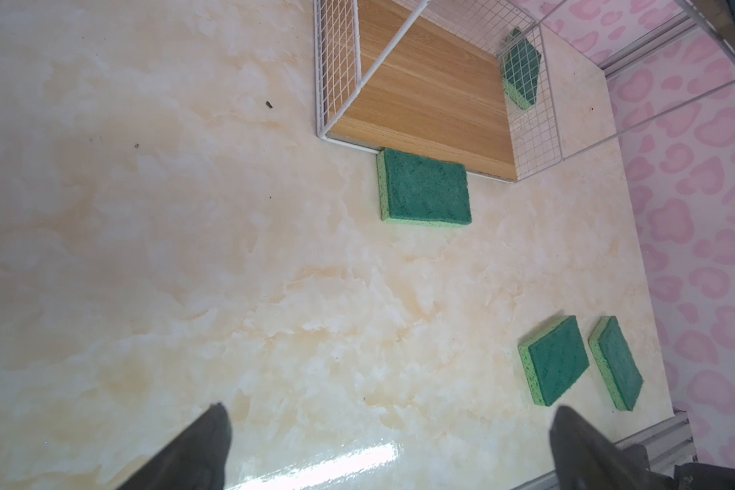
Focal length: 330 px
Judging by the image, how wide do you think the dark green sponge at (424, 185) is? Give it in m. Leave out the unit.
0.074

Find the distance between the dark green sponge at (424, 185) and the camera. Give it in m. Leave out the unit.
0.364

